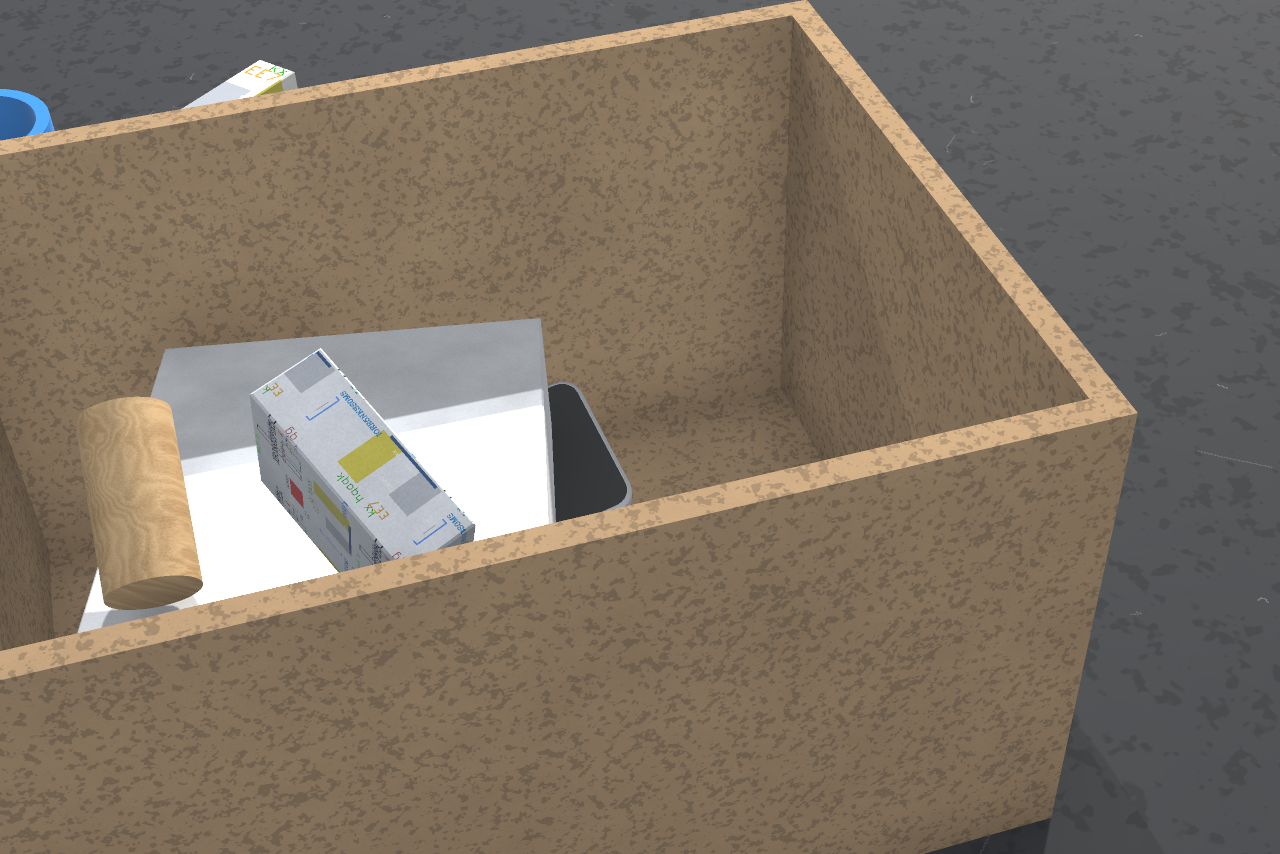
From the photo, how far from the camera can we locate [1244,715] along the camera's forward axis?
743 mm

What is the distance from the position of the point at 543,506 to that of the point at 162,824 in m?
0.180

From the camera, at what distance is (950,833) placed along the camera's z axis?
692 mm

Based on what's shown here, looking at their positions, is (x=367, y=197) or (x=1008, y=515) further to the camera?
(x=367, y=197)

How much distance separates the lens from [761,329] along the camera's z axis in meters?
0.881

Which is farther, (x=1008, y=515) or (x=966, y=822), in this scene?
(x=966, y=822)

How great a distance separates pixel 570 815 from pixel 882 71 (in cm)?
69.1

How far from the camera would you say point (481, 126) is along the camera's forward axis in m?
0.757

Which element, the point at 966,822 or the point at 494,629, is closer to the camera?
the point at 494,629

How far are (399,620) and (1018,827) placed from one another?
30.9 cm

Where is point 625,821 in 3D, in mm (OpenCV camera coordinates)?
(-5, 142, 622)

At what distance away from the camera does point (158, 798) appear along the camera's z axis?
541 millimetres

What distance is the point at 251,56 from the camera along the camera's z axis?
1.199 meters

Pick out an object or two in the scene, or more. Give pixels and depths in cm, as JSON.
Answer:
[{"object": "cylinder", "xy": [137, 503], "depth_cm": 59.0}]

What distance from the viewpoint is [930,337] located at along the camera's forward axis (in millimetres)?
691

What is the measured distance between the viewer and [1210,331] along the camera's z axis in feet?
3.086

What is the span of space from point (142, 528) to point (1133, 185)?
683mm

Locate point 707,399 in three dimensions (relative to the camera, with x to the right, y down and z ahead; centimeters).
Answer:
(3.5, -1.4, 90.1)
